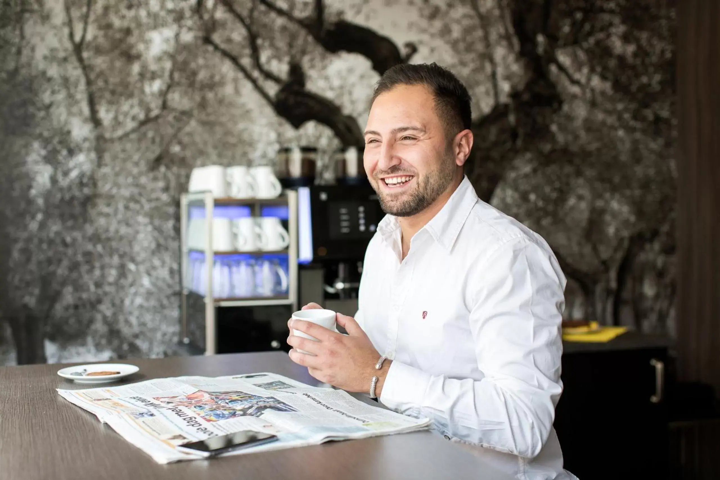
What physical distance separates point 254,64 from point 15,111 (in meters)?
1.30

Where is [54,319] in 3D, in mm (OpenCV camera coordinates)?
(-1629, 424, 3971)

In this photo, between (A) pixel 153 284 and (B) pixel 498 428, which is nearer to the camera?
(B) pixel 498 428

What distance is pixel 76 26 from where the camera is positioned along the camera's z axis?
155 inches

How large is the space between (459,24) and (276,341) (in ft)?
7.68

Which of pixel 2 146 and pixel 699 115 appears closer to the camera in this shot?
pixel 2 146

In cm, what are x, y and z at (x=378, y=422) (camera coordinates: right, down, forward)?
(3, 31, 126)

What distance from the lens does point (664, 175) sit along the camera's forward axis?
512cm

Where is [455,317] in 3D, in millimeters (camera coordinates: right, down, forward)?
(202, 165, 1585)

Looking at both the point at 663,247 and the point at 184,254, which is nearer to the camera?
the point at 184,254

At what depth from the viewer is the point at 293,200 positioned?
3.77m

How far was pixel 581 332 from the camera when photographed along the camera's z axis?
307cm

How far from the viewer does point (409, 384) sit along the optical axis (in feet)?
4.54

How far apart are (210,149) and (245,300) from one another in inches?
39.4

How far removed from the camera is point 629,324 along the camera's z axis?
5.08m

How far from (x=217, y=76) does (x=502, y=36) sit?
1.86m

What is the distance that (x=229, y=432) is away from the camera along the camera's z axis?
45.6 inches

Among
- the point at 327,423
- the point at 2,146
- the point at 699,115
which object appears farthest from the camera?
the point at 699,115

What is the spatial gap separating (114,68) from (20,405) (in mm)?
2965

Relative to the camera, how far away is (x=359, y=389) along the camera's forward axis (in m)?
1.40

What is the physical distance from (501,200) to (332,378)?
3577 millimetres

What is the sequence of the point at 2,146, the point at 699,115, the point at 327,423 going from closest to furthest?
1. the point at 327,423
2. the point at 2,146
3. the point at 699,115

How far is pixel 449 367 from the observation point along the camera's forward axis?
1611 mm
